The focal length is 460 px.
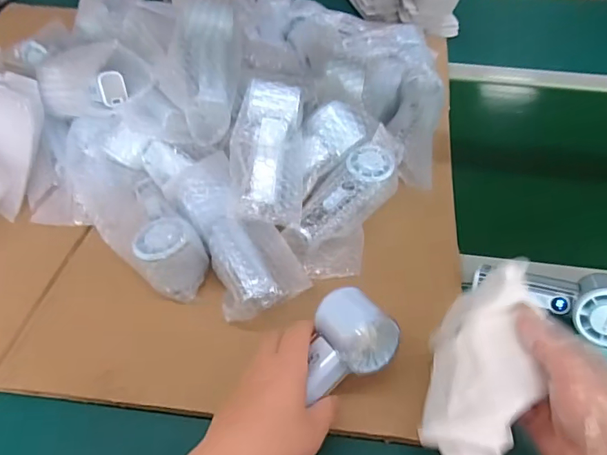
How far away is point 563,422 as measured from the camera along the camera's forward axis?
28.3 cm

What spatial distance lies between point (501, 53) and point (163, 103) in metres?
1.108

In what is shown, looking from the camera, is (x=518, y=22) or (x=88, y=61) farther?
(x=518, y=22)

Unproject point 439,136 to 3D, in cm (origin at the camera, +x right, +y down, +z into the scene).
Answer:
(20.3, -13.7, 66.9)

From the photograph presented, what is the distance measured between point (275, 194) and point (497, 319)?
25.2 cm

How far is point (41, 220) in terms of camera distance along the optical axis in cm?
56.3

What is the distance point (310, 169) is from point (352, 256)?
0.361 ft

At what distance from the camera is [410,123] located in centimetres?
61.6

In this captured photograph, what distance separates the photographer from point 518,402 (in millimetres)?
304

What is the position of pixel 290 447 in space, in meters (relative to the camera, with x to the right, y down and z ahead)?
(-0.008, 0.155, 0.323)

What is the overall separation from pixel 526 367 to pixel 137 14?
23.13 inches

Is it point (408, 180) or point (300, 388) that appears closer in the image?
point (300, 388)

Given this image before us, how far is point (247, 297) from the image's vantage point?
0.442m

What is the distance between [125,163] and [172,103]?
90 millimetres

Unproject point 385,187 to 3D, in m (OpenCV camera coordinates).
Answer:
(0.097, -0.047, 0.534)

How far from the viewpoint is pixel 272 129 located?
20.39 inches

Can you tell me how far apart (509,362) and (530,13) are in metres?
1.194

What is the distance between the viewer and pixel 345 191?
1.698 ft

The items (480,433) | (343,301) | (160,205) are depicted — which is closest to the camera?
(480,433)

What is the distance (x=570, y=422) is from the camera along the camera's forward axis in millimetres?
278

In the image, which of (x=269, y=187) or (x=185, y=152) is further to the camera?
(x=185, y=152)

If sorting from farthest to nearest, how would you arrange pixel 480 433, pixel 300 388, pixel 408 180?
1. pixel 408 180
2. pixel 300 388
3. pixel 480 433

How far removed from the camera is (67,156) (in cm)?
58.9
